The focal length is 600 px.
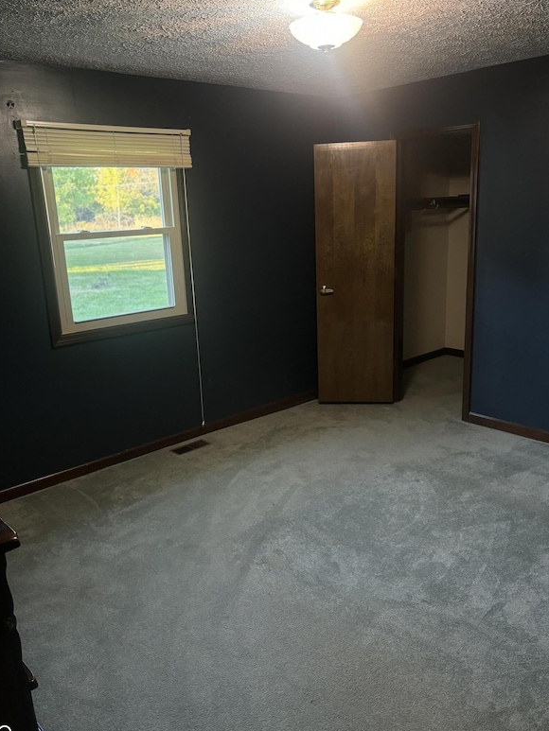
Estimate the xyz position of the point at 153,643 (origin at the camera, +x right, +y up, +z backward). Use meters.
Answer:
(-0.45, -1.03, -2.26)

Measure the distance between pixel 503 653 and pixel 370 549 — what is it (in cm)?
77

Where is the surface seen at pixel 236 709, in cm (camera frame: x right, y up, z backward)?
(-12, -110, -195)

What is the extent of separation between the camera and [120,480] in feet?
12.0

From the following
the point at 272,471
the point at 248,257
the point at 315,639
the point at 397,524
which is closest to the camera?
the point at 315,639

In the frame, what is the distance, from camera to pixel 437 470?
11.9 ft

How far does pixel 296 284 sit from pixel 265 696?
10.7ft

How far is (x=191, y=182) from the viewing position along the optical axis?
397cm

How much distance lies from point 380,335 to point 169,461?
192 centimetres

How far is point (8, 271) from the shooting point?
3.28 m

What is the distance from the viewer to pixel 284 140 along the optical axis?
14.6ft

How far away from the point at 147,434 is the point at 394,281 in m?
2.16

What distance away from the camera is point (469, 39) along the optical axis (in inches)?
122

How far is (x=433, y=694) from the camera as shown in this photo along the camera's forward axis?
1.98 metres

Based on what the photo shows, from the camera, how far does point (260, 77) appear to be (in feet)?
12.5

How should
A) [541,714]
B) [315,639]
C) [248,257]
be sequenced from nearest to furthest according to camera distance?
[541,714] < [315,639] < [248,257]

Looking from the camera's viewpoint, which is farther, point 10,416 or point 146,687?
point 10,416

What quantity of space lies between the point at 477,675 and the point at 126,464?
248cm

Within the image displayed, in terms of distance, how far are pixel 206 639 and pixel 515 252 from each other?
3035 millimetres

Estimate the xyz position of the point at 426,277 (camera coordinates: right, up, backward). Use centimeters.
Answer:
(149, 86, -592)

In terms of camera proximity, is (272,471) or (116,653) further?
(272,471)

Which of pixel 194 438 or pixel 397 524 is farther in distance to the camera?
pixel 194 438

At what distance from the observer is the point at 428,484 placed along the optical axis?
135 inches
